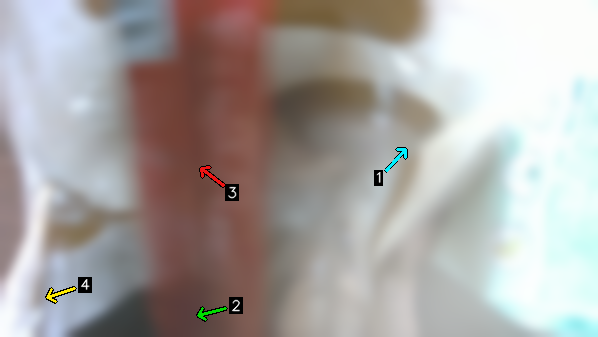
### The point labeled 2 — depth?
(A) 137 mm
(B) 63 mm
(B) 63 mm

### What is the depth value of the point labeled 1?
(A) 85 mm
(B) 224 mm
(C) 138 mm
(A) 85 mm

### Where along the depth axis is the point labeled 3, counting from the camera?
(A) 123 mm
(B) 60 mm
(B) 60 mm

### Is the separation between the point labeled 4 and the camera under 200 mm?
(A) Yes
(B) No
(A) Yes

